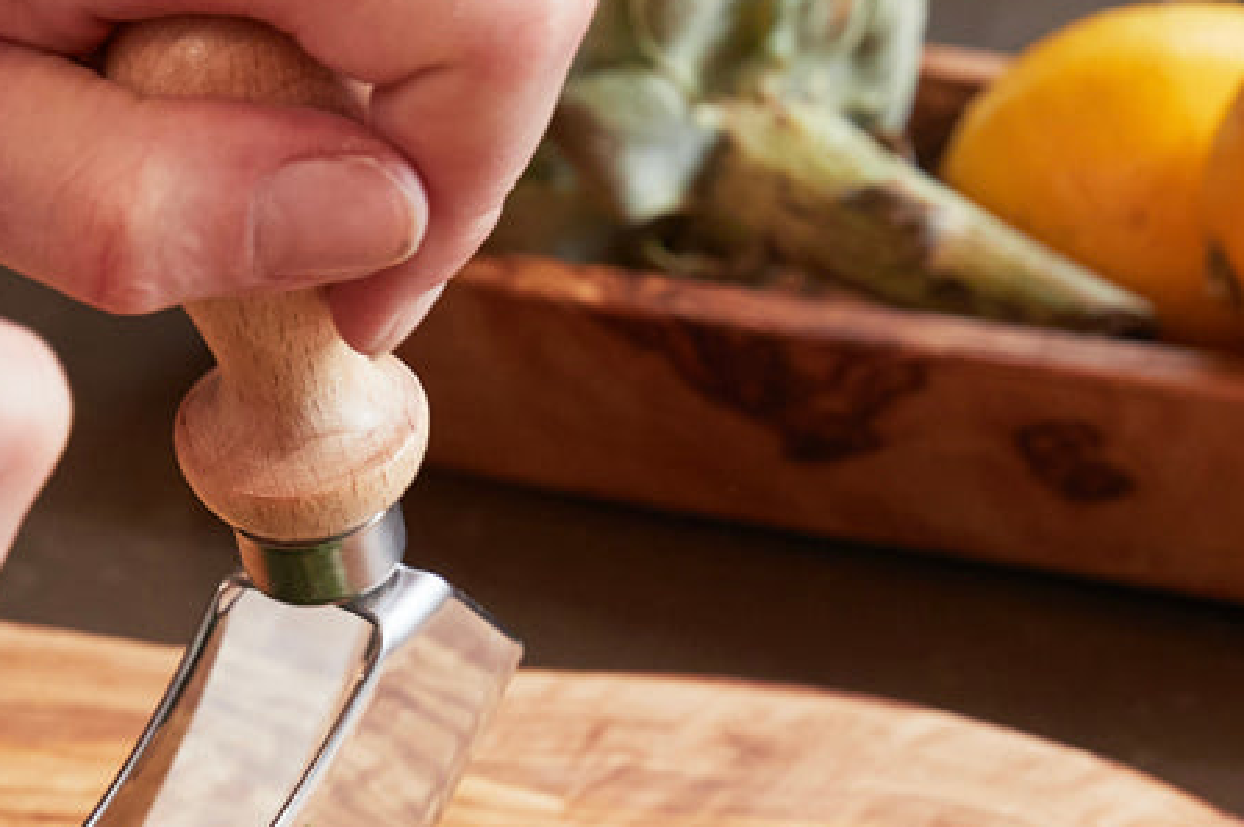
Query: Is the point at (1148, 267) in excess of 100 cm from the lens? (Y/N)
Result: N.
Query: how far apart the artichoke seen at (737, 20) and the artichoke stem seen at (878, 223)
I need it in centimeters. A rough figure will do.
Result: 5 cm.
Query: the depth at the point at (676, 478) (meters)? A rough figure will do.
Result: 0.75 m.
